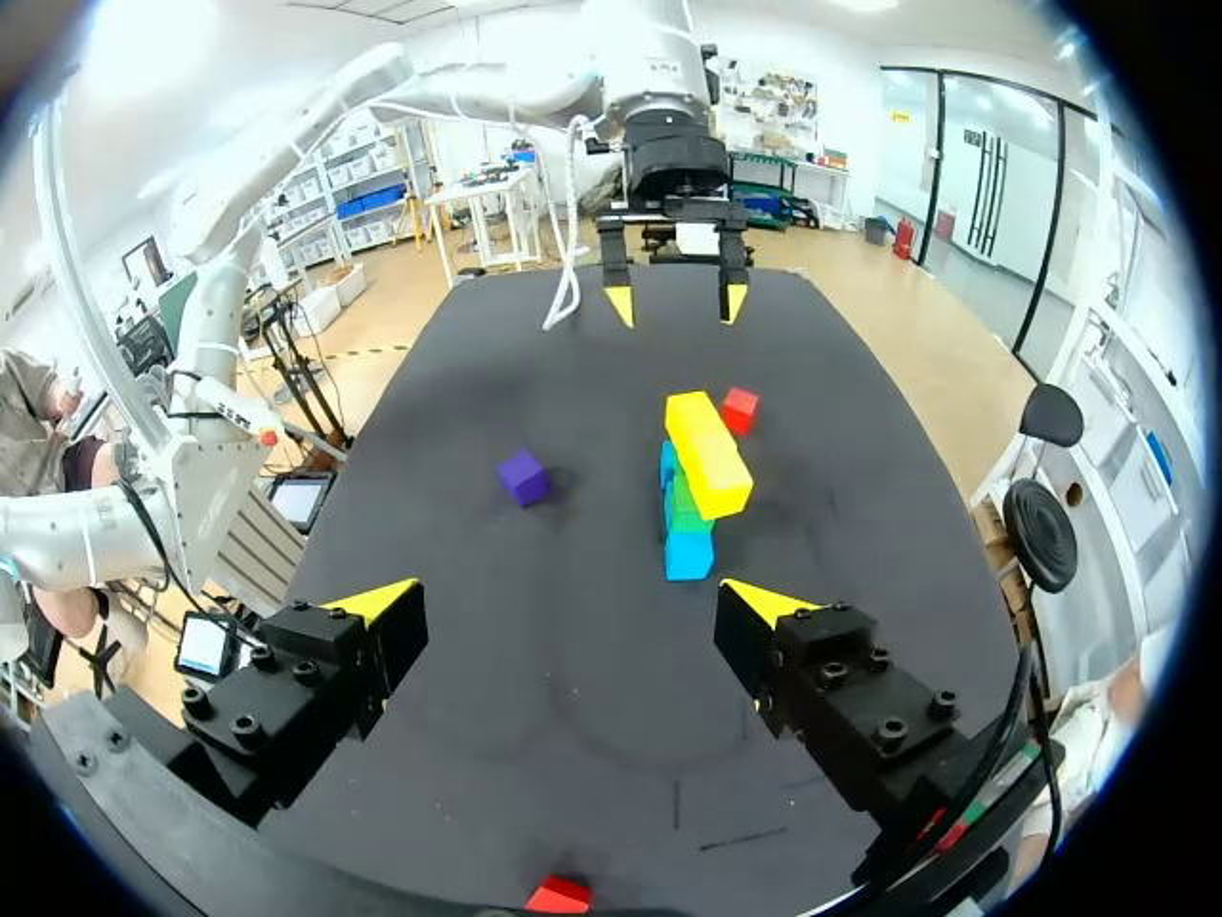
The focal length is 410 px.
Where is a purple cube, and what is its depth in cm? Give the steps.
Pixel: (524, 476)
Opposite edges: (509, 458), (541, 499)
Apparent size = √((541 − 509)² + (499 − 458)²) = 52 px
Actual size ≈ 4.4 cm
Distance = focal length × actual size ÷ apparent size = 410 × 4.4 ÷ 52 = 34.7 cm
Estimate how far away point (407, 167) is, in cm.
309.9
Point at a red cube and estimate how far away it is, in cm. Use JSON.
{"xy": [739, 405], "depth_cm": 37.2}
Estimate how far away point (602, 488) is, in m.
0.352
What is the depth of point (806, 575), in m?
0.271
